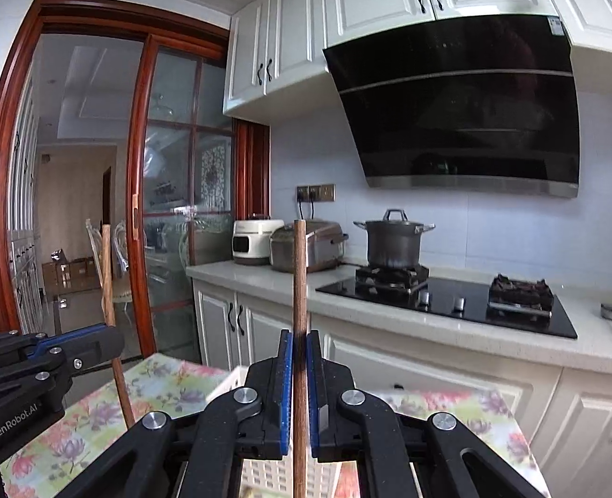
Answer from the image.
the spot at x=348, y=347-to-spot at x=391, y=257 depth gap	0.4 feet
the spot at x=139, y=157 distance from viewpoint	4.0 feet
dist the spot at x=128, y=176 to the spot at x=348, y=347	4.1 feet
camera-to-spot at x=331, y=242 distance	4.1 feet
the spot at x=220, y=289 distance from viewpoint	4.0 feet
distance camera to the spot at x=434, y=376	2.1 feet
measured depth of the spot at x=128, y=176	4.0 feet
